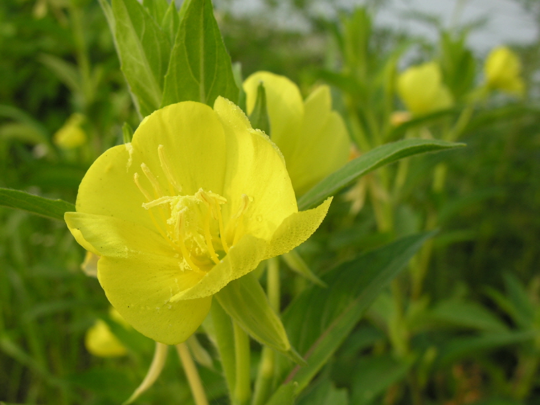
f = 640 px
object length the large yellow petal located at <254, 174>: 0.026 meters.
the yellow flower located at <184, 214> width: 0.041 meters.
